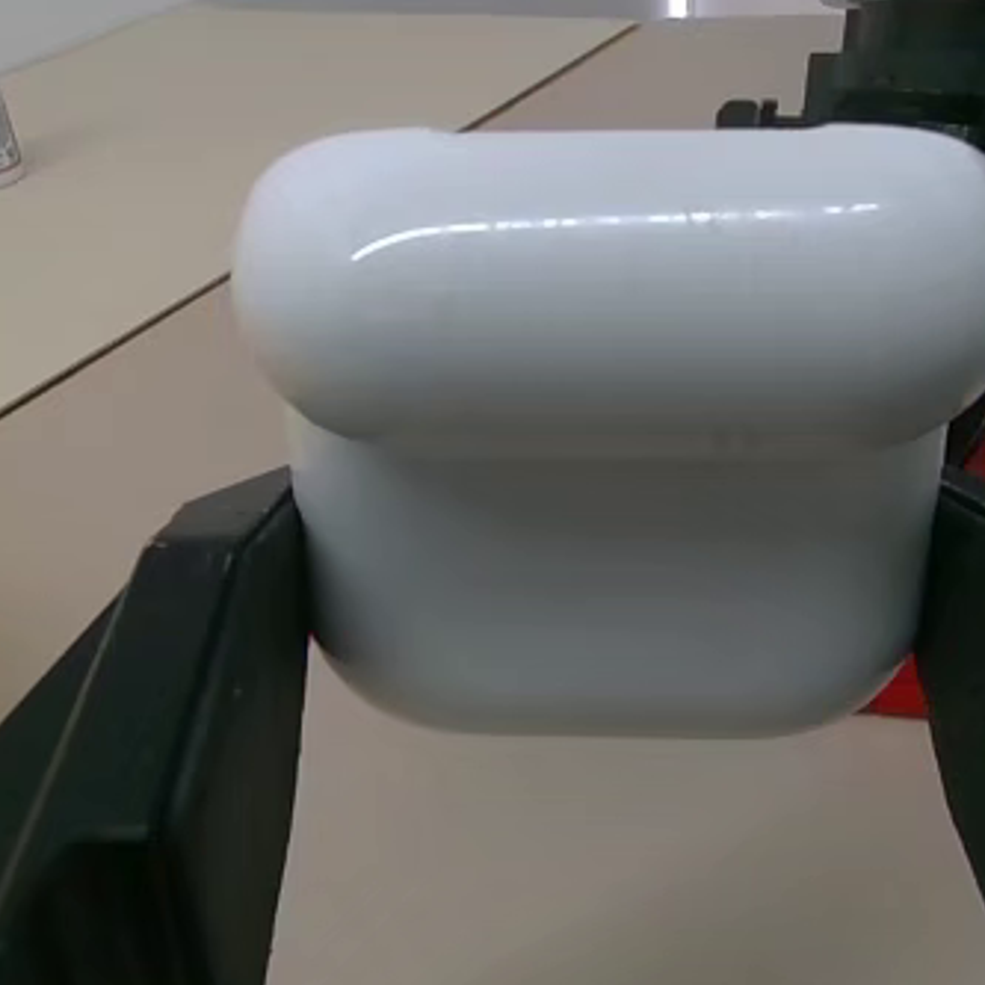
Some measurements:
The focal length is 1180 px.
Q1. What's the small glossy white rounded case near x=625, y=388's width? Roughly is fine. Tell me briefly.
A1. roughly 2 in

